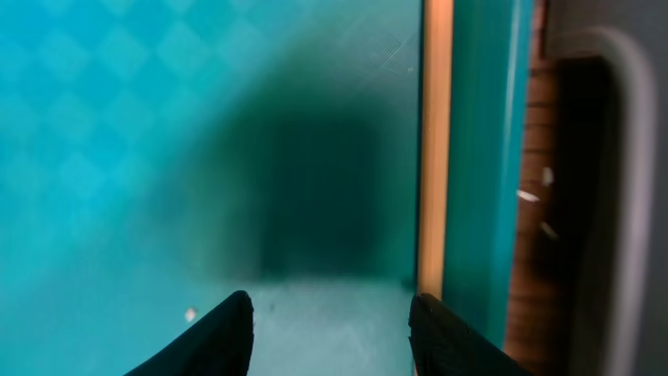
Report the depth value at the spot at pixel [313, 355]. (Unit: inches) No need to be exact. 4 in
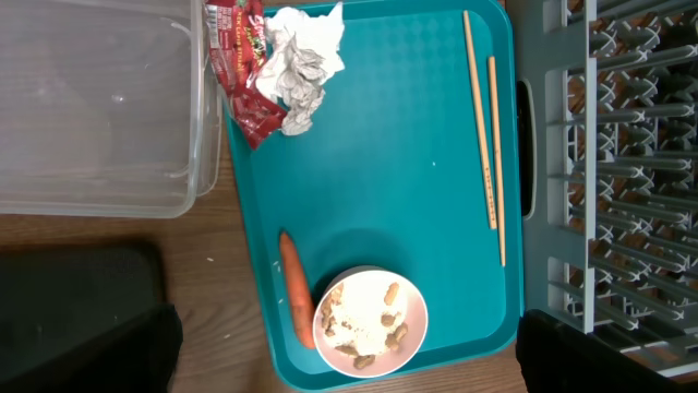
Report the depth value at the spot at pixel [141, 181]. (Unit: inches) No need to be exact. 14 in
